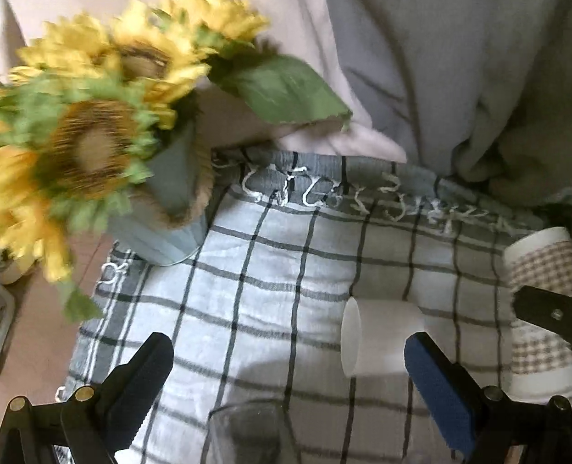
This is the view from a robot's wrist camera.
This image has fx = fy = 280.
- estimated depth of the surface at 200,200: 0.240 meters
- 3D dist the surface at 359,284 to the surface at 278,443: 0.175 meters
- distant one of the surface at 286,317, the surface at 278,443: the surface at 286,317
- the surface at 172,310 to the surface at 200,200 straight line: 0.120 meters
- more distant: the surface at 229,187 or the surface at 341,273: the surface at 229,187
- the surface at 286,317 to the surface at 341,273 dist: 0.074 meters
